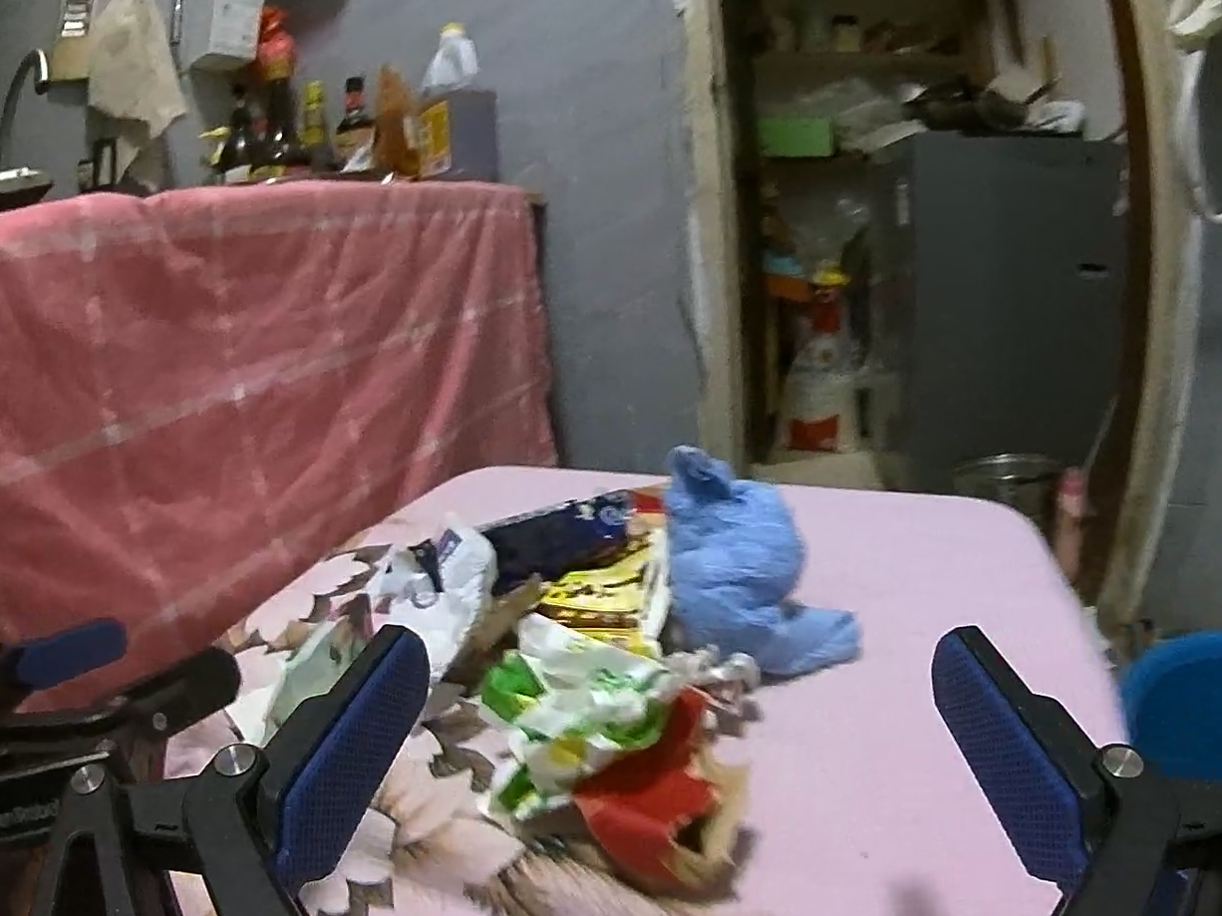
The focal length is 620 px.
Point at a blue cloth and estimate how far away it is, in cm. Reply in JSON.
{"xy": [740, 566], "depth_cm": 23.5}
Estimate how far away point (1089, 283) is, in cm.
100.7
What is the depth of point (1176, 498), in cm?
75.0
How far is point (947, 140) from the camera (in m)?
0.97
